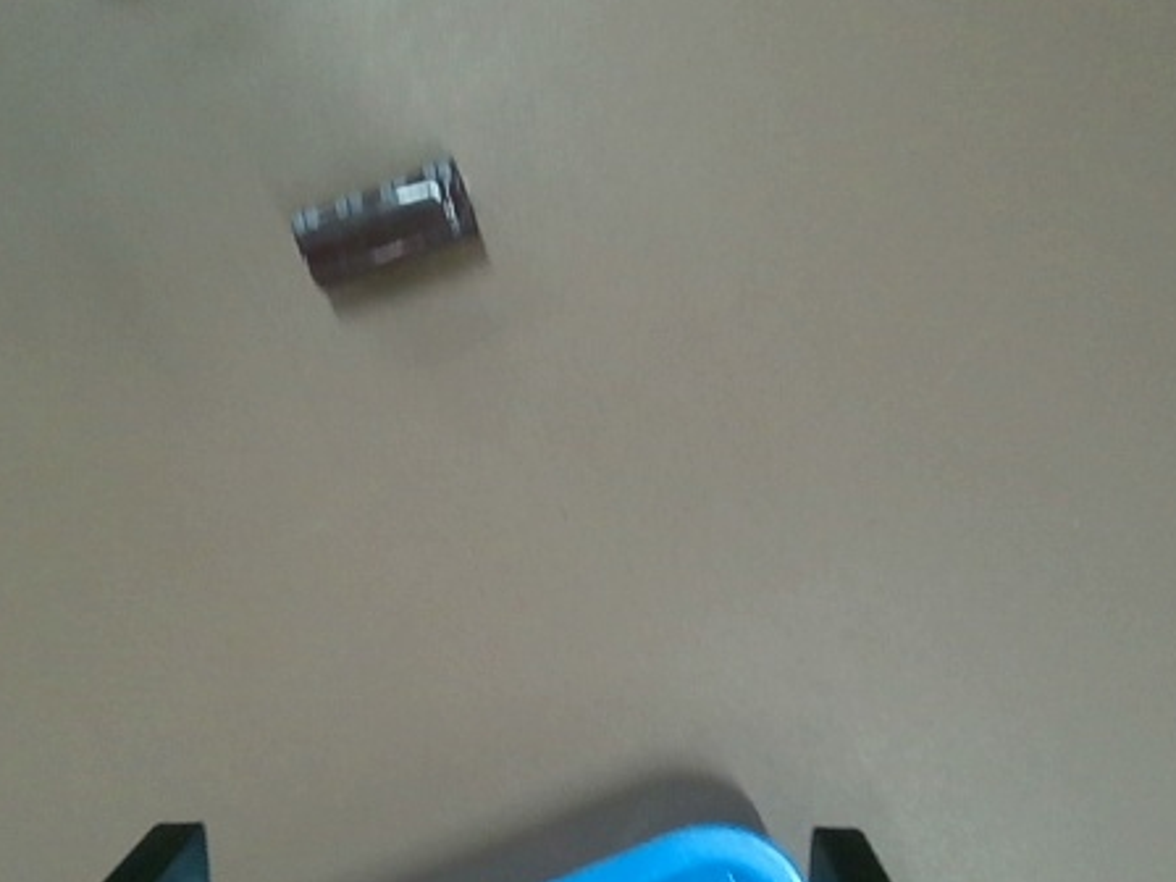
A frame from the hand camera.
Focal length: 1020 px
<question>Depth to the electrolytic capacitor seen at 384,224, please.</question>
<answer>35.1 centimeters</answer>
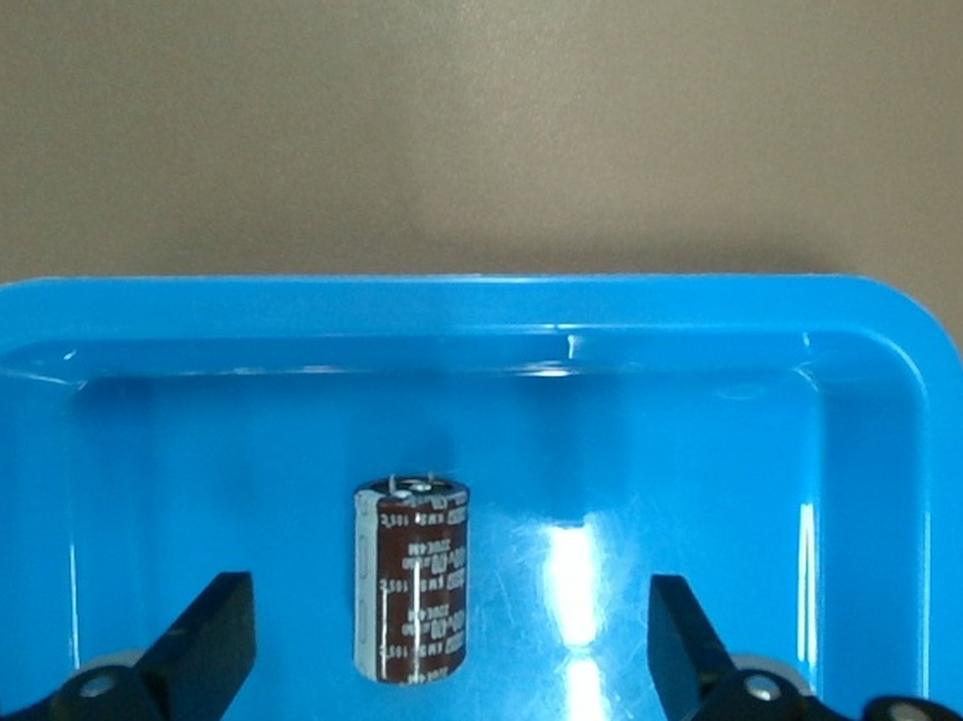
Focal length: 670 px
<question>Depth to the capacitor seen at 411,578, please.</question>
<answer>16.3 centimeters</answer>
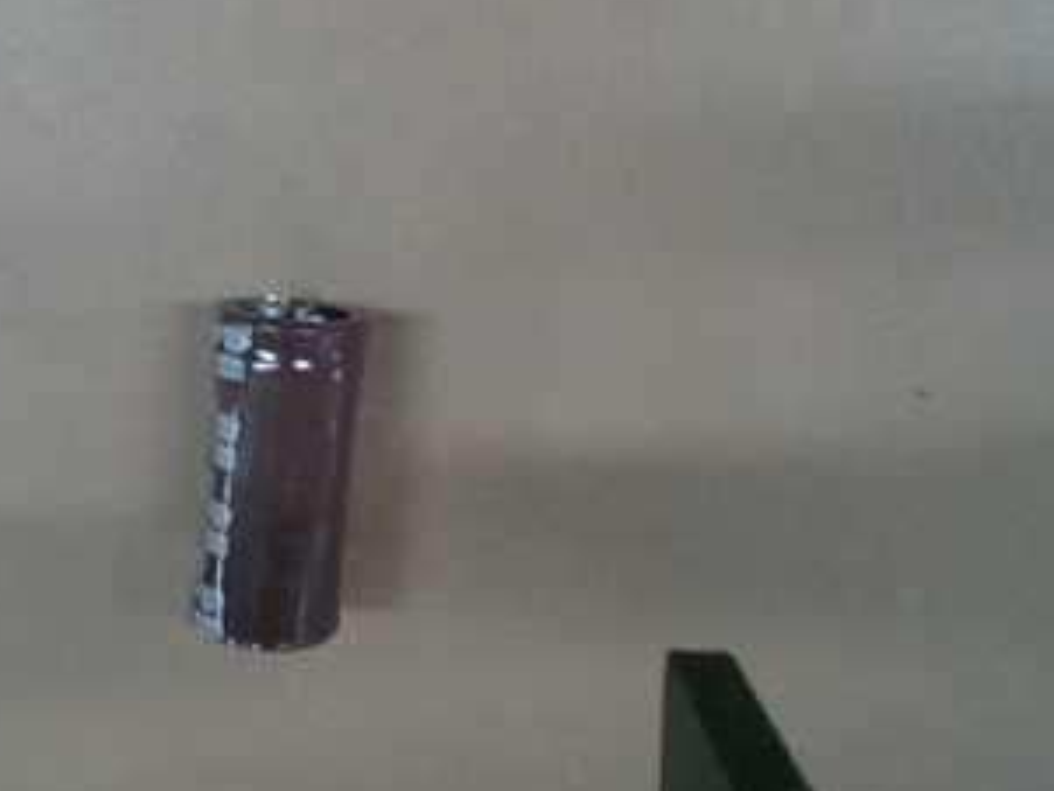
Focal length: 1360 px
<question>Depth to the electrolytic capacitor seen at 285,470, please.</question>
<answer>24.6 centimeters</answer>
